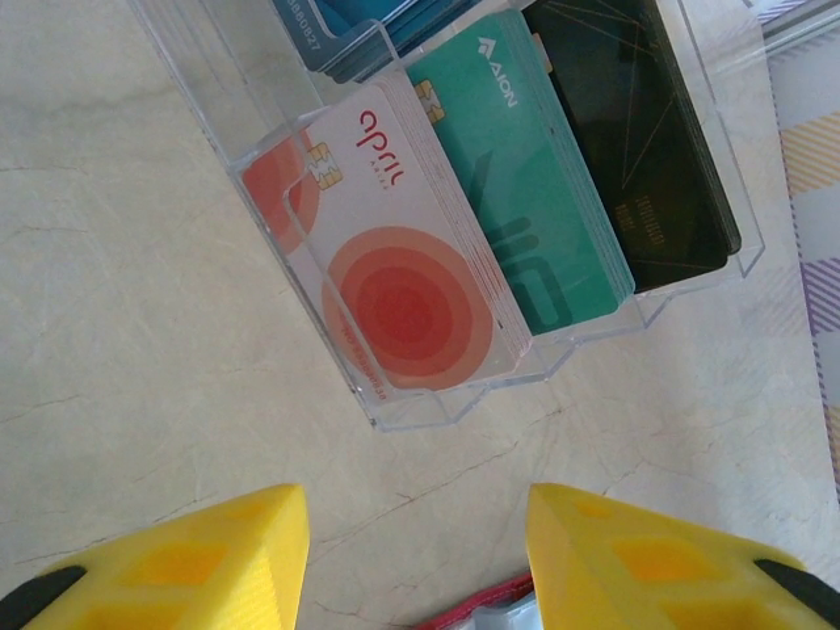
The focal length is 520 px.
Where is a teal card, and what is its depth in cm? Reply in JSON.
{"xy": [526, 196], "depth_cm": 14.2}
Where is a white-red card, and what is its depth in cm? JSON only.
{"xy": [394, 277], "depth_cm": 15.2}
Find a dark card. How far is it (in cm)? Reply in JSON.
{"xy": [643, 145], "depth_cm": 14.1}
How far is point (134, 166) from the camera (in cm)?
14.0
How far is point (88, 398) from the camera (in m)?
0.13
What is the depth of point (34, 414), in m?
0.12
